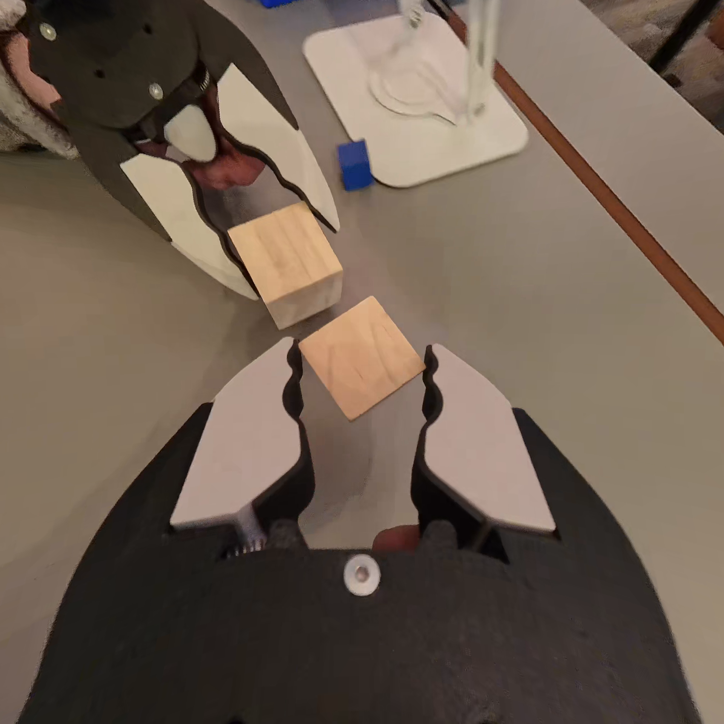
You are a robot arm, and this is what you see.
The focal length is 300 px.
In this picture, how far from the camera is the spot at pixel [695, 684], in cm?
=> I'd say 17.8 centimetres.
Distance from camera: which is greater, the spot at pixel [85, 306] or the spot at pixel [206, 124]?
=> the spot at pixel [85, 306]
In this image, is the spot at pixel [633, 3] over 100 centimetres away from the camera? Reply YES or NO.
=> YES
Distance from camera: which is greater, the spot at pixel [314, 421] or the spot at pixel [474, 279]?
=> The spot at pixel [474, 279], by depth.
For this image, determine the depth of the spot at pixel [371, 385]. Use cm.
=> 12.1 centimetres, roughly.
